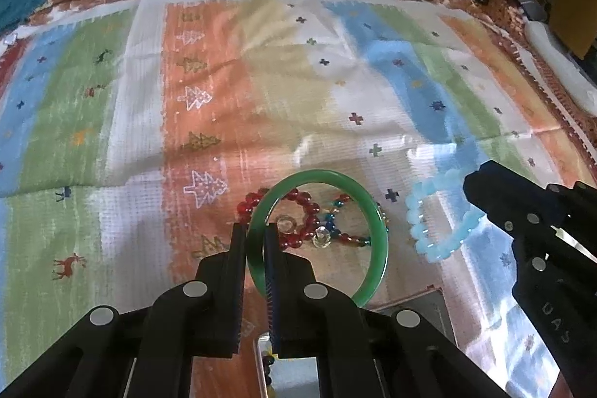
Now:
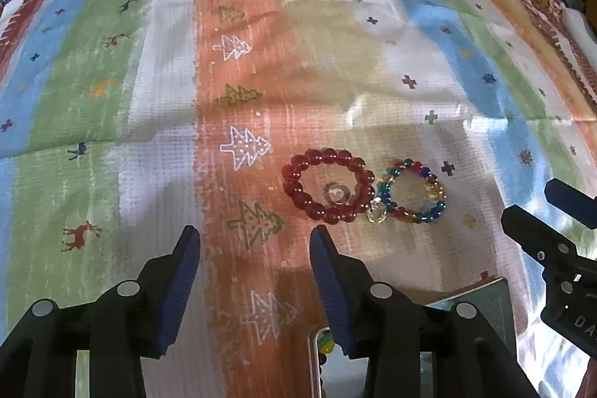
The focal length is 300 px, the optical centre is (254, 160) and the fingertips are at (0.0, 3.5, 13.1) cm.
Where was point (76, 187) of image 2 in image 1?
[63, 225]
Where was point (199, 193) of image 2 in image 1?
[168, 229]
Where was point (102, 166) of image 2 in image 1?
[85, 207]
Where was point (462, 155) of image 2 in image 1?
[406, 182]
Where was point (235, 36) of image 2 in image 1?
[197, 87]
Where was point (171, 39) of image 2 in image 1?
[141, 90]
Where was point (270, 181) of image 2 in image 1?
[228, 217]
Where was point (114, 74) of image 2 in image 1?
[91, 124]
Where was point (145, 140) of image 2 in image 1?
[120, 184]
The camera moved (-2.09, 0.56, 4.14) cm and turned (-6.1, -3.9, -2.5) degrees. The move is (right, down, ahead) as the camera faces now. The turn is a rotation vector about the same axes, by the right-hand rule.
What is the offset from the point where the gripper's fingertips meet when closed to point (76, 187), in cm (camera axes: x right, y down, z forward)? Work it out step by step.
In image 1: (63, 225)
Lens distortion: too large to triangulate
Depth by eye: about 22.1 cm
Right of the camera: about -15.0 cm
Down from the camera: about 2.3 cm
From the fingertips = (right, down, depth) - fingertips = (-15.0, 2.3, 22.1) - (0.0, 3.5, 13.1) = (-15.0, -1.2, 9.0) cm
Between the fingers? no
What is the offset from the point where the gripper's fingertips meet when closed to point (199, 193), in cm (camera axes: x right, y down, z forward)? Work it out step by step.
In image 1: (168, 229)
Lens distortion: too large to triangulate
Depth by eye: about 22.8 cm
Right of the camera = (x - centre x) * depth / focal length = (199 - 254) * 22.8 / 300 = -4.2 cm
Down from the camera = (y - centre y) * depth / focal length = (193 - 160) * 22.8 / 300 = 2.5 cm
From the fingertips = (right, down, depth) - fingertips = (-4.2, 2.5, 22.8) - (0.0, 3.5, 13.1) = (-4.2, -1.0, 9.7) cm
Between the fingers? no
